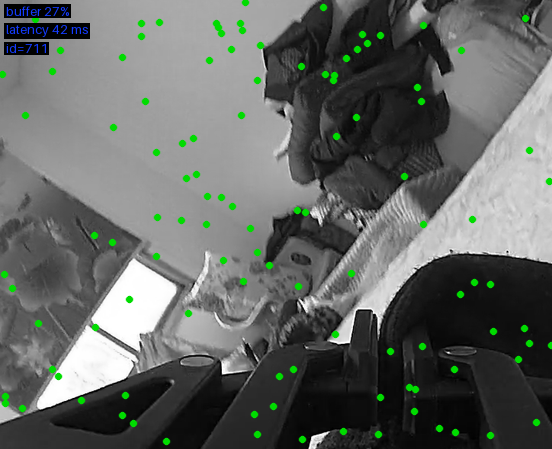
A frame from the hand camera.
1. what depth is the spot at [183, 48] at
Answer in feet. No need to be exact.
About 9 ft.
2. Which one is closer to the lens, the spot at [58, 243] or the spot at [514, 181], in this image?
The spot at [514, 181].
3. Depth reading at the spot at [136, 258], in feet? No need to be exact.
About 10 ft.
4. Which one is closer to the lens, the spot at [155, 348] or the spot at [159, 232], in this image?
The spot at [155, 348].
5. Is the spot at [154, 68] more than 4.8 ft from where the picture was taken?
Yes.
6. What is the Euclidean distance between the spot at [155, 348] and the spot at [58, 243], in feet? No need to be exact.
About 5 ft.
